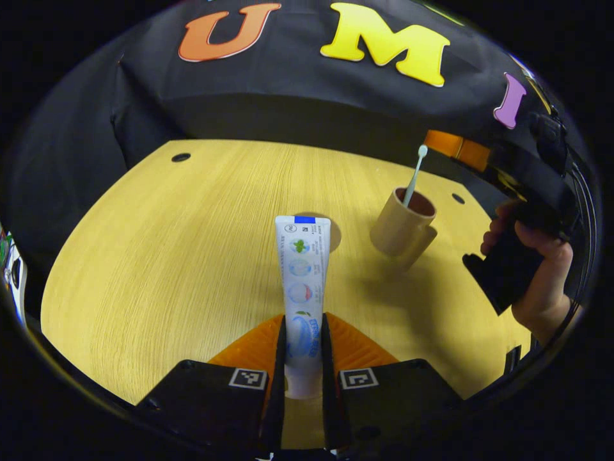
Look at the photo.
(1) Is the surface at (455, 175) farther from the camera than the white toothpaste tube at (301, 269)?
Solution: Yes.
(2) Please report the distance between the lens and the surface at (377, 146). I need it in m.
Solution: 0.560 m.
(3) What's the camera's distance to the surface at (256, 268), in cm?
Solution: 28.1 cm.
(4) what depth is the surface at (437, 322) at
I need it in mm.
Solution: 249 mm.
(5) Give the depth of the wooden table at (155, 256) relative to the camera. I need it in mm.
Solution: 260 mm.
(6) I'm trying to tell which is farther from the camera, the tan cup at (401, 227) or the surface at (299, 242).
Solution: The tan cup at (401, 227).
